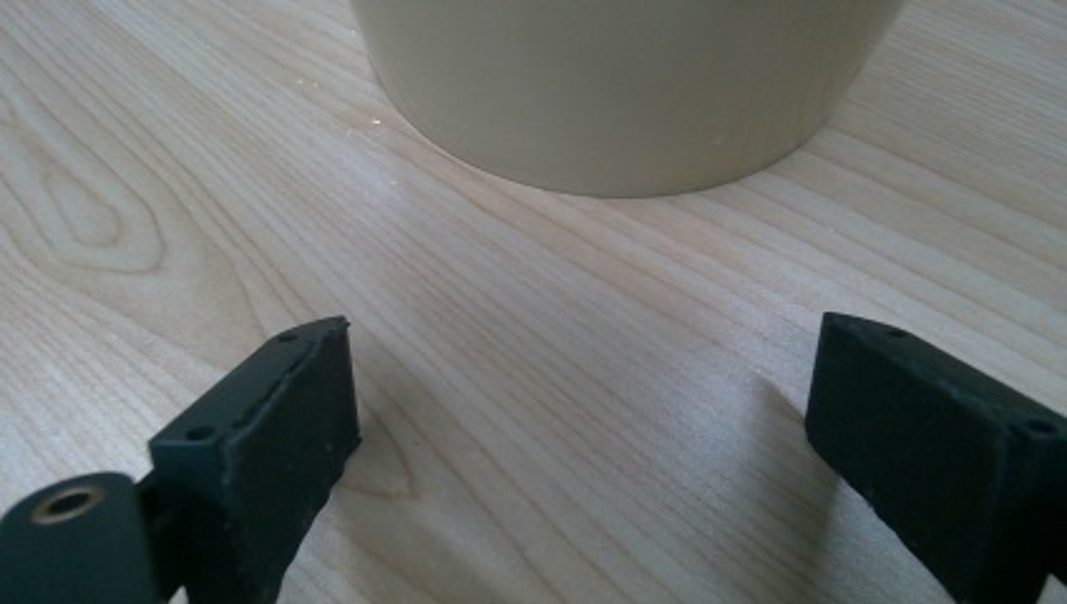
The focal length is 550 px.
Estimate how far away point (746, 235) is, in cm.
12.1
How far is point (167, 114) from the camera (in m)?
0.139
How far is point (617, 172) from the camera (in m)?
0.117
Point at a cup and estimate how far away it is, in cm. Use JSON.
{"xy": [597, 96], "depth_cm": 10.1}
